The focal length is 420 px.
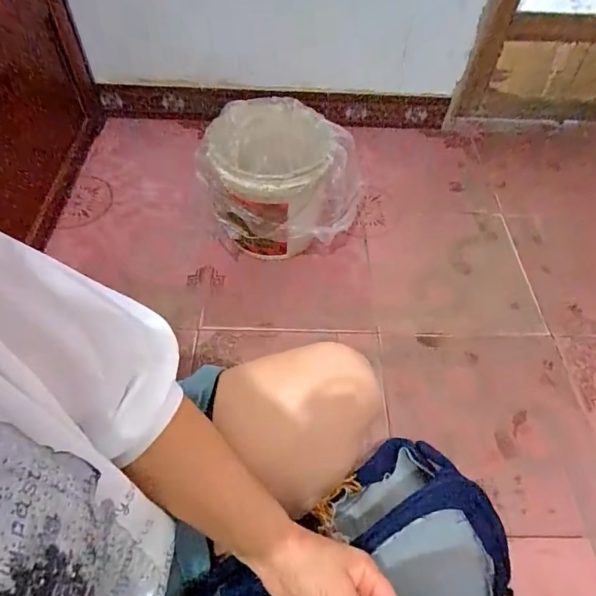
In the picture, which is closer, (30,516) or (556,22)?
(30,516)

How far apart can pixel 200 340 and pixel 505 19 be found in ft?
3.977

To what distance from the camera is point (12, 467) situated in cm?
22.0

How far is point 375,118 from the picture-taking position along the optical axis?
1.424 metres

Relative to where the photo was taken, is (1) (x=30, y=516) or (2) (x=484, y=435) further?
(2) (x=484, y=435)

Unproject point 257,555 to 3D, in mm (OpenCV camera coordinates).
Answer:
(-34, 216, 352)

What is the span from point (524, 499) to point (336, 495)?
45.6cm

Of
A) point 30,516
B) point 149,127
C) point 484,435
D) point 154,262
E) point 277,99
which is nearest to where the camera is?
point 30,516

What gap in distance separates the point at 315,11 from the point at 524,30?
106.7 centimetres

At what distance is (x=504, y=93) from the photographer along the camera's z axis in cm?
142.1

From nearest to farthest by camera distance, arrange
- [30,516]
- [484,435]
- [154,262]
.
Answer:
[30,516] → [484,435] → [154,262]

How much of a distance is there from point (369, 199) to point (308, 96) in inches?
17.64

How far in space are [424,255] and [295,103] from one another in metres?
0.504

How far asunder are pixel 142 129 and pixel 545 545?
1.495 m

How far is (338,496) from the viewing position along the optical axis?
0.544 meters

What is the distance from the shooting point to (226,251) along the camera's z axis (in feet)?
3.486

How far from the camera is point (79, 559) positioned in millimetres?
256

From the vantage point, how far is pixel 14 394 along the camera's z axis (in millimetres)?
224

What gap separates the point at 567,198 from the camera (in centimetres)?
128.2

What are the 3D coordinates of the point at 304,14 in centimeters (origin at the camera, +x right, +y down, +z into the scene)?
(0.9, -34.9, 51.5)

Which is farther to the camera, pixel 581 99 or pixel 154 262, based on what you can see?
pixel 581 99

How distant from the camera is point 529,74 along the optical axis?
1360 mm

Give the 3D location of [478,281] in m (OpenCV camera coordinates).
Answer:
(0.454, -0.041, 1.051)
